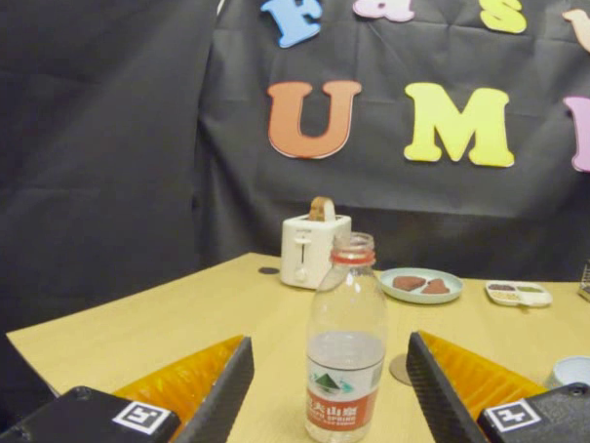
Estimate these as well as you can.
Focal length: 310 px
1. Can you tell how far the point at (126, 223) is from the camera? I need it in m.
Around 0.859 m.
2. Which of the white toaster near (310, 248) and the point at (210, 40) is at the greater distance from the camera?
The point at (210, 40) is further.
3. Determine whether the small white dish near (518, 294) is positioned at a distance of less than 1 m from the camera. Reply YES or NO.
YES
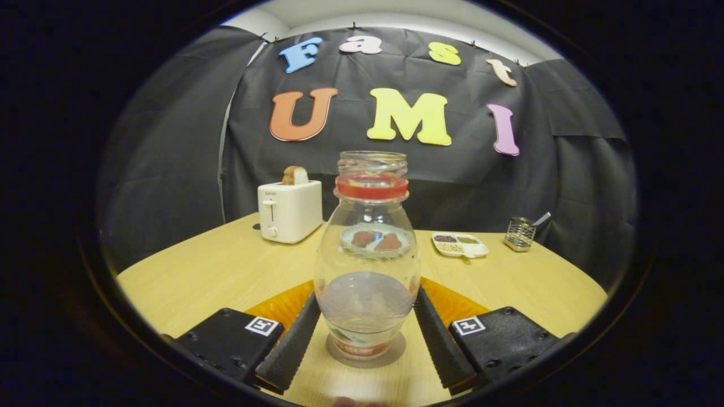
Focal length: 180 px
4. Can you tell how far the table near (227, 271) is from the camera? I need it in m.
Around 0.257 m.
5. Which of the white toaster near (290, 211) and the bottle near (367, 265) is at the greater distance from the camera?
The white toaster is further.
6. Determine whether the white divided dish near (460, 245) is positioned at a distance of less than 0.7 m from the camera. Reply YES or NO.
YES
